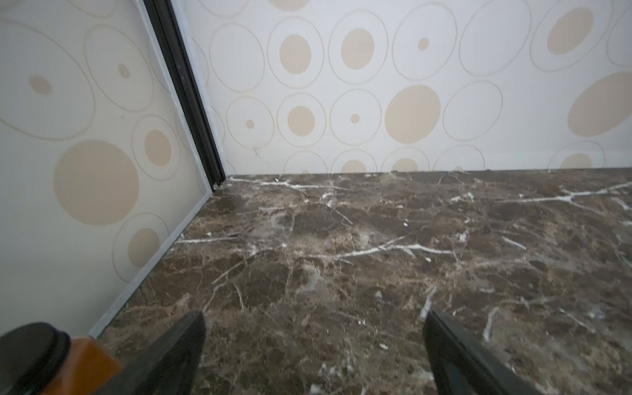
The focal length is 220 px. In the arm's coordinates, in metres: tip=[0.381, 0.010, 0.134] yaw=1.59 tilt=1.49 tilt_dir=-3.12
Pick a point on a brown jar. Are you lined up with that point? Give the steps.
Brown jar: at (82, 362)
Where the gripper would land, going straight down: below the picture
Offset right in the picture ≈ -0.146 m
Offset up in the picture ≈ 0.012 m
Picture right, in the arm's axes = (cos(yaw), sin(yaw)) = (cos(1.59), sin(1.59)) = (-0.019, 1.000)
Picture up, in the arm's axes = (-sin(yaw), cos(yaw)) = (-1.000, -0.019)
Move = offset right · picture right + offset up · picture up = -0.146 · (-0.019, 1.000) + 0.012 · (-1.000, -0.019) = (-0.009, -0.146) m
Target = tip + move = (0.381, 0.010) + (-0.009, -0.146) = (0.372, -0.136) m
Length of the move = √((-0.009)² + (-0.146)²) = 0.146 m
Lined up (within 0.02 m)? 0.146 ≥ 0.02, so no
